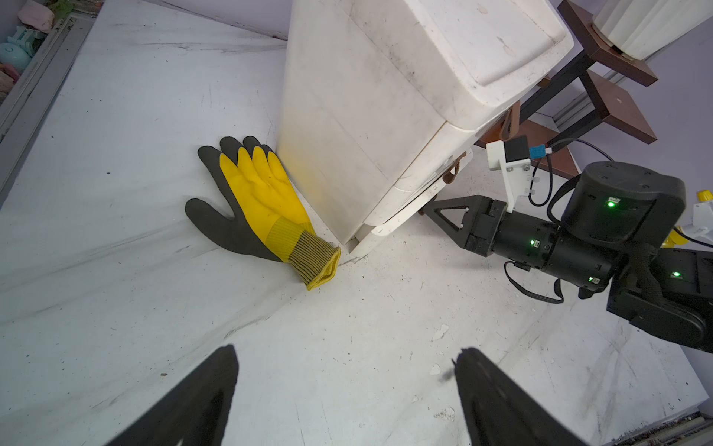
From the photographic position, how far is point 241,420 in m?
0.249

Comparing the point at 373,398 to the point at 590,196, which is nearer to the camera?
the point at 590,196

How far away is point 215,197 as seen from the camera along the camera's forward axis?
13.17 inches

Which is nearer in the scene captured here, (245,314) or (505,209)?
(245,314)

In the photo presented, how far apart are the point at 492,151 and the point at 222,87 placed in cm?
42.5

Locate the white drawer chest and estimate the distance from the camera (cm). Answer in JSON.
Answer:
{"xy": [385, 97], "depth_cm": 19.7}

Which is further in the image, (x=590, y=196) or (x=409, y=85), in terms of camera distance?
(x=590, y=196)

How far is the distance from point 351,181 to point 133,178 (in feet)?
0.894

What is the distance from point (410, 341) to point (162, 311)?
0.298 metres

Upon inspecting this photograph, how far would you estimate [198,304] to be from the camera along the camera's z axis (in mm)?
278

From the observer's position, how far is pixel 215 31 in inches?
18.20

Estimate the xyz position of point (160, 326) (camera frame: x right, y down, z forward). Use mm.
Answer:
(-198, 104, 258)

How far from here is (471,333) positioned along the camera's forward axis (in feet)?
1.235

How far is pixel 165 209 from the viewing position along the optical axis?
12.12 inches

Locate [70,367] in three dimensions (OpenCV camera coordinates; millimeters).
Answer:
(-254, 125, 225)

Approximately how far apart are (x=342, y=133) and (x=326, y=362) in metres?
0.244

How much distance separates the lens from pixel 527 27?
0.918 feet

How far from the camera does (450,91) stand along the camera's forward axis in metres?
0.161
